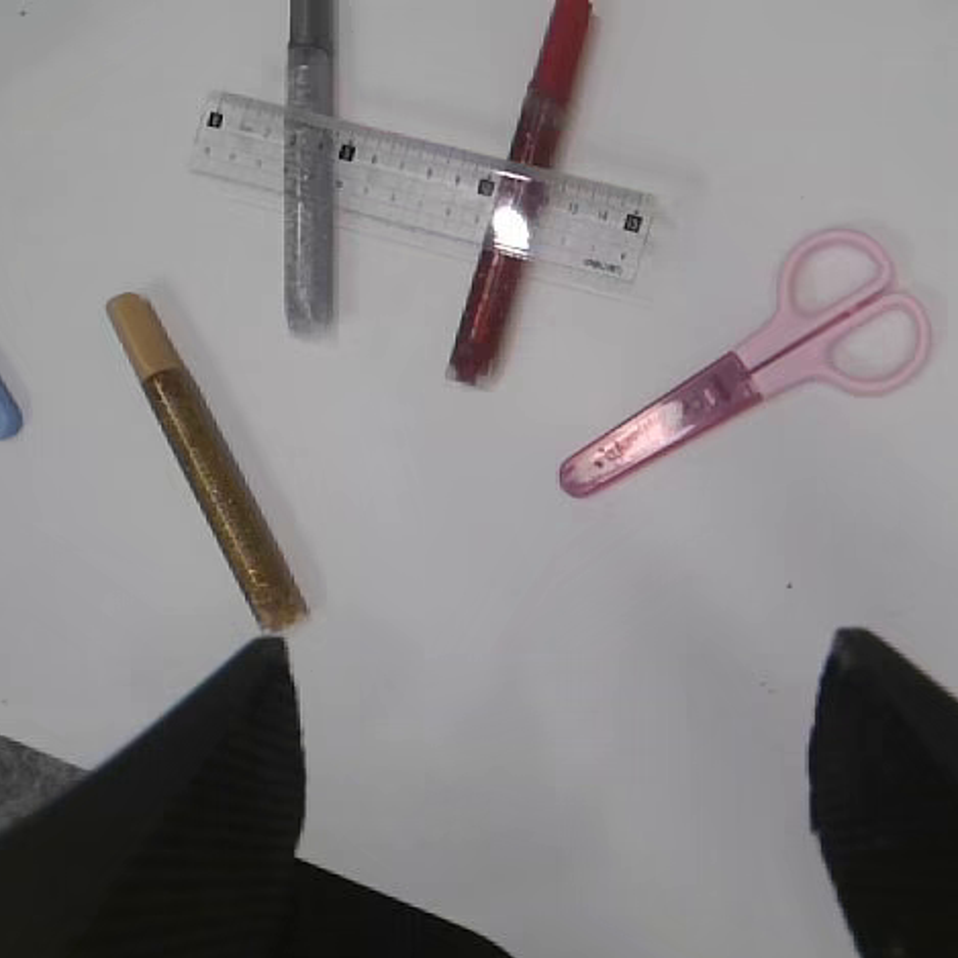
If the pink scissors were pushed sideways toward the image's middle, would it go right or left?
A) left
B) right

A

If a hook dragged the pink scissors horizontally until it lined up with the picture's centre, would it move left or right?
A) left
B) right

A

